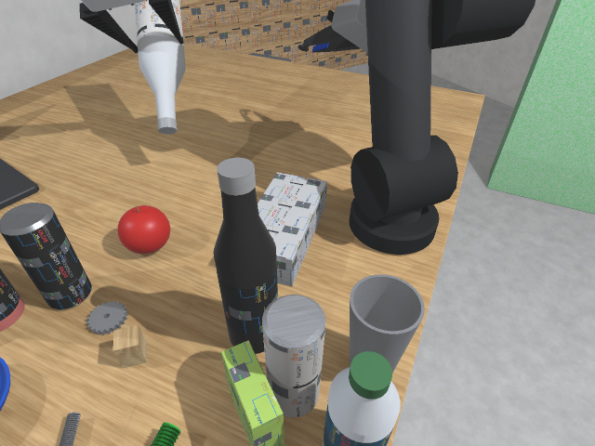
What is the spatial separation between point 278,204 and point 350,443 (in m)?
0.34

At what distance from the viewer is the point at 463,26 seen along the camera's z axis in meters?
0.45

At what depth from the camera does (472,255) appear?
1.75 m

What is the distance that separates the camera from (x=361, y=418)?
287 millimetres

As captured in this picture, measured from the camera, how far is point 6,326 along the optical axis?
0.47m

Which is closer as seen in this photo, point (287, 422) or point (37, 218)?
point (287, 422)

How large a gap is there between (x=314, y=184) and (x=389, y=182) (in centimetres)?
14.7

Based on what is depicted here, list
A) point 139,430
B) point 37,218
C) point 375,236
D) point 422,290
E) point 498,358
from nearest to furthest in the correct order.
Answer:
point 139,430 < point 37,218 < point 422,290 < point 375,236 < point 498,358

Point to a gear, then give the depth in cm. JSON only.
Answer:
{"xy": [107, 318], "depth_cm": 47.3}

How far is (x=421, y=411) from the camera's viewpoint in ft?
4.04

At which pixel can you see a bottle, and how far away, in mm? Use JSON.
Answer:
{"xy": [362, 403], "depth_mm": 284}

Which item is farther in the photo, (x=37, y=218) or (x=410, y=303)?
(x=37, y=218)

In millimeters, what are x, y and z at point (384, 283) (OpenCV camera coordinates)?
(87, 61, 394)

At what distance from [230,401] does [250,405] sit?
95 mm

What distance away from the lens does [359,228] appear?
0.57 m

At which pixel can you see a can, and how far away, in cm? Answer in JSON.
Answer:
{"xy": [46, 254], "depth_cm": 43.0}

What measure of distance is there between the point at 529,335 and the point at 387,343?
136.6 centimetres

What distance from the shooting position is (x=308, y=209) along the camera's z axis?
0.56 metres

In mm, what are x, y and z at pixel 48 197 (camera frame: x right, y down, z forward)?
(-420, -43, 664)

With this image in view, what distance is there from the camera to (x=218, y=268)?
36.8 cm
